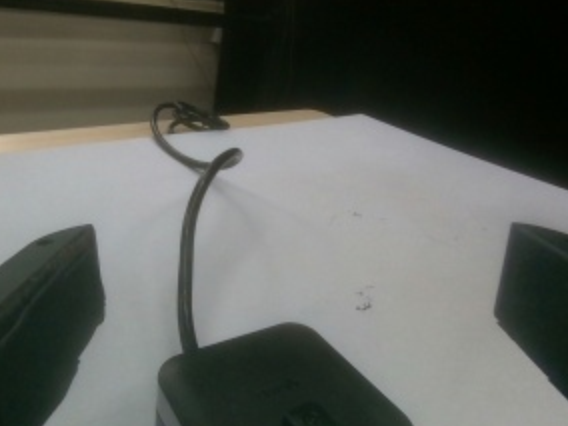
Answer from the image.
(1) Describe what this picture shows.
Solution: A black device with rounded corners lies on a white surface with a few dark marks, its dark cable looping away toward the far edge, with a dark gripper finger on either side.
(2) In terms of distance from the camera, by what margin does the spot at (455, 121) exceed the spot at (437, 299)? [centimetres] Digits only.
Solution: 67.5
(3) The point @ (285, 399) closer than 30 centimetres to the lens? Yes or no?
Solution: Yes
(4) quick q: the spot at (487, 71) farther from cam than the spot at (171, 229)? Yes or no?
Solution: Yes
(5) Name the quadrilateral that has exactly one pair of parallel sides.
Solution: A trapezoid (or trapezium)
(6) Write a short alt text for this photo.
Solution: A black device with a curling cable sits on a white surface between two dark gripper fingers.
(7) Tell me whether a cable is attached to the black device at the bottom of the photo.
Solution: Yes, a dark cable is attached to the black device.
